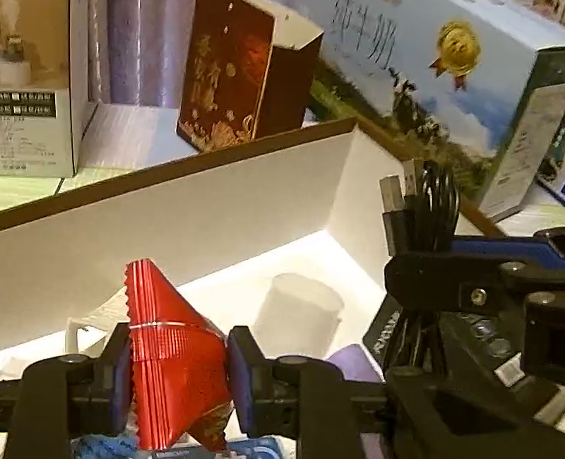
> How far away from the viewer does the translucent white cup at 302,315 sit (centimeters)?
About 39 centimeters from the camera.
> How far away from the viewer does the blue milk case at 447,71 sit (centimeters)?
About 43 centimeters from the camera.
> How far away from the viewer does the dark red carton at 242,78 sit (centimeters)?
About 42 centimeters from the camera.
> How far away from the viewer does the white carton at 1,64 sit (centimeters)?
About 35 centimeters from the camera.
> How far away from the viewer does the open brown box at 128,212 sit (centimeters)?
About 30 centimeters from the camera.
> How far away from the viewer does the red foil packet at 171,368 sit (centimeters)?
About 13 centimeters from the camera.
